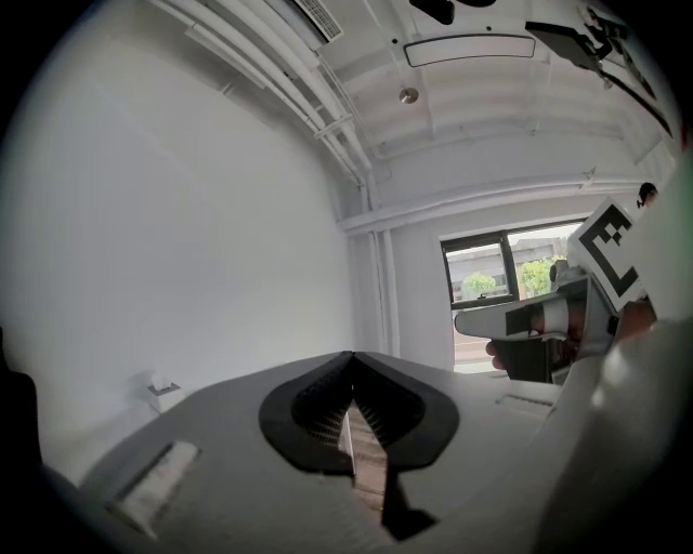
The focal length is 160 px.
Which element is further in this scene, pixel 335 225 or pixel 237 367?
pixel 335 225

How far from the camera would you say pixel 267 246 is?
1.004m

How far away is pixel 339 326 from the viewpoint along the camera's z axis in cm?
163.9

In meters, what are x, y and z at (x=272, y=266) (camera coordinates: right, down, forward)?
(-0.493, -0.057, 1.015)

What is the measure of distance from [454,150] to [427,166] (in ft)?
1.602

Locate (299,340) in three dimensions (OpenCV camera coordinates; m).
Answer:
(-0.351, 0.474, 1.119)

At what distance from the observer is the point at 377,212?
1.713 metres

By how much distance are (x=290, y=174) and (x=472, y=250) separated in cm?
241.3

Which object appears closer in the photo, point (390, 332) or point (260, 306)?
point (260, 306)

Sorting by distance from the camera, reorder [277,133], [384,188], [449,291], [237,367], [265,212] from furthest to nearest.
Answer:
[384,188] > [449,291] > [277,133] > [265,212] > [237,367]

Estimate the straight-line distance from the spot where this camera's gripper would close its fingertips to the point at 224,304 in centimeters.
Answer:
86.3

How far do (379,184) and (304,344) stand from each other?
2.153 meters

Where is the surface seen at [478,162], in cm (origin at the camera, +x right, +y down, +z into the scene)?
(171.7, -148.7, 155.5)

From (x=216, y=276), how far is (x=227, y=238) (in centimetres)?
21.8

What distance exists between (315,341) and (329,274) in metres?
0.666

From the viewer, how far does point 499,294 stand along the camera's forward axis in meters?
1.762

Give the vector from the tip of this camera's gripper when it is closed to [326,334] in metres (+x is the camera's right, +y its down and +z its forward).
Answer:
(-0.198, 0.484, 1.307)

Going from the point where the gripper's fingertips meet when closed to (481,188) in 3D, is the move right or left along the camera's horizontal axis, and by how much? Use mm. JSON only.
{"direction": "right", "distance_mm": 1303}

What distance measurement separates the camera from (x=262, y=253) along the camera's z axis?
3.144 feet

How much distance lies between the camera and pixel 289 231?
1207 mm

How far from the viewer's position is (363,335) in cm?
207.4

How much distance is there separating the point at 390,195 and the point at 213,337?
2281mm

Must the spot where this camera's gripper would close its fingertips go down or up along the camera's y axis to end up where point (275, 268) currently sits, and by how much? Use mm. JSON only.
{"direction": "up", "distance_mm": 97}

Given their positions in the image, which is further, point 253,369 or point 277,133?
point 277,133

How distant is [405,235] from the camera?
1982mm

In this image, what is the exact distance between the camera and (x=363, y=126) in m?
1.569

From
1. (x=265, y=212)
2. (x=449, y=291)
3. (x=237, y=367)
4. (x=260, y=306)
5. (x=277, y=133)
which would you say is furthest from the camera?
(x=449, y=291)
